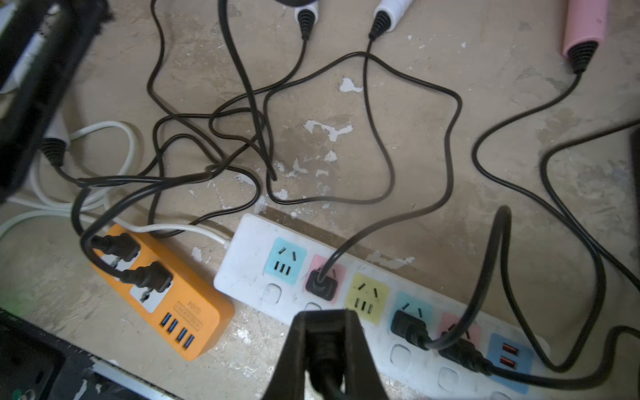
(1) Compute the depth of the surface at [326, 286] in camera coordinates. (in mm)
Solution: It's 205 mm away.
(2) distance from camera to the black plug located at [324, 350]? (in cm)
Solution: That's 7.9 cm.
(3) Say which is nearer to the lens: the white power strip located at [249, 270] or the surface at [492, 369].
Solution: The surface at [492, 369] sits closer.
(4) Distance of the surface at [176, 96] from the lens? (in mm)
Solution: It's roughly 316 mm from the lens.
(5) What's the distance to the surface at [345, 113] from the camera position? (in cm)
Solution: About 29.1 cm.
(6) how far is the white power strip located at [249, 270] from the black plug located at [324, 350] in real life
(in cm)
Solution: About 16.0 cm apart.
